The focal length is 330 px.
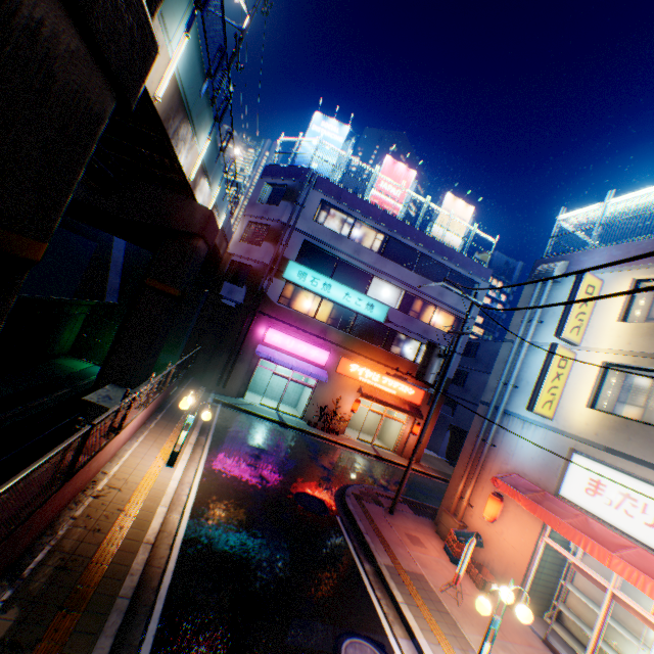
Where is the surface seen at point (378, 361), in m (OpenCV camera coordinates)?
(3.70, 2.45, 23.44)

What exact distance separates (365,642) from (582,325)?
11.6m

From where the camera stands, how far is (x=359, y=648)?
683 centimetres

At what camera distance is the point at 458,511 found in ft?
42.7

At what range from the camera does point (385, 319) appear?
23.4 metres

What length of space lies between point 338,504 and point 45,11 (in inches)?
570

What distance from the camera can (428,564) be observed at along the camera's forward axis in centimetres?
1081

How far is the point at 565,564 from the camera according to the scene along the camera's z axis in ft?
34.6

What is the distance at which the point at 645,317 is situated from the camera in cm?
1096

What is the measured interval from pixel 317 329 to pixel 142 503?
15.3m

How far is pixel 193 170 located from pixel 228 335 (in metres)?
10.6

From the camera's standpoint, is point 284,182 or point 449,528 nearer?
point 449,528

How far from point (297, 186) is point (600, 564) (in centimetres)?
2274

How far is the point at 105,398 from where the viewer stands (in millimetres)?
13664

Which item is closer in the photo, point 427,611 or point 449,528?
point 427,611

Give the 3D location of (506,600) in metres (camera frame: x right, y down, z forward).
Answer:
(3.60, 5.49, 6.56)

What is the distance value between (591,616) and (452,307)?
18.1 meters

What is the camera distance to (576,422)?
10617 mm

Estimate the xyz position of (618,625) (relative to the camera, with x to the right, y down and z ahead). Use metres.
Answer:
(8.08, 8.28, 9.05)

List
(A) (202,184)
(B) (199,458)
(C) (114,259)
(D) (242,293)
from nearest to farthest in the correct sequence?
1. (B) (199,458)
2. (A) (202,184)
3. (D) (242,293)
4. (C) (114,259)

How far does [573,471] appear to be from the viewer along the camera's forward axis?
10.3 m

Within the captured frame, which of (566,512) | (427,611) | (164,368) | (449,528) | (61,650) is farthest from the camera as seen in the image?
(164,368)

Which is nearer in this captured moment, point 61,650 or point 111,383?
point 61,650
